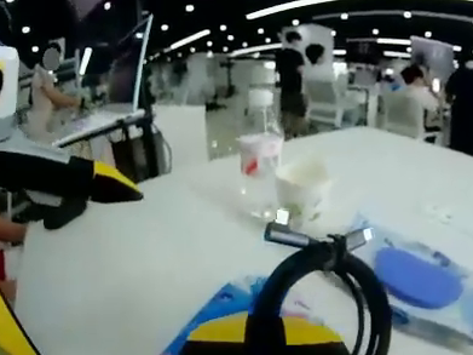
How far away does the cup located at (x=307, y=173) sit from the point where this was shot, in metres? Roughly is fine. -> approximately 0.32 metres
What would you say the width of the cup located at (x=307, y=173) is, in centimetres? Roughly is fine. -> approximately 6 centimetres
